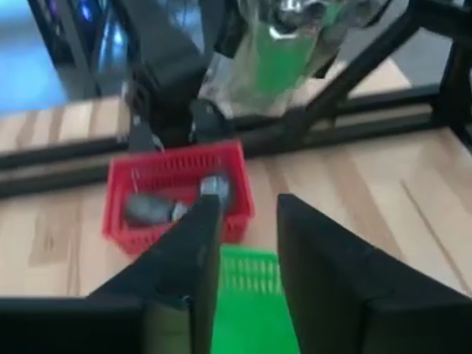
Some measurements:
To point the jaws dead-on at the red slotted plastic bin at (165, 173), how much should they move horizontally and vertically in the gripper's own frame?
7.0 centimetres left, then 15.2 centimetres down
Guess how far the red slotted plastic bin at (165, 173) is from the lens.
49.7 centimetres
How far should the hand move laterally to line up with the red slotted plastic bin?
7.0 centimetres left
